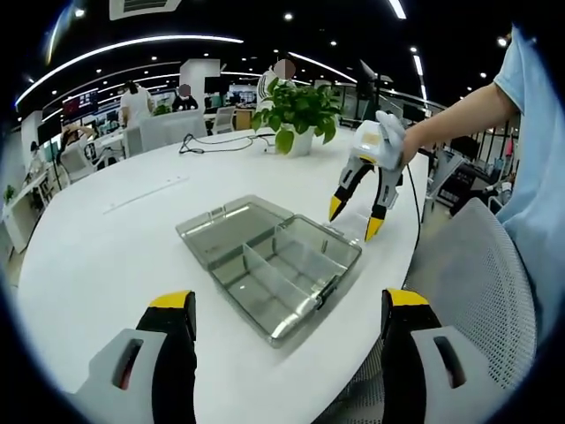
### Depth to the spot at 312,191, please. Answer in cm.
46 centimeters.

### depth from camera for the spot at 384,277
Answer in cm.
24 centimeters.

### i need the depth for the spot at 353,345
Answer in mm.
158 millimeters.

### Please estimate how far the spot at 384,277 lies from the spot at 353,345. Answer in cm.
12 centimeters.

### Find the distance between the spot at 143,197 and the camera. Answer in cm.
39 centimeters.

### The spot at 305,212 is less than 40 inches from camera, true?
Yes.

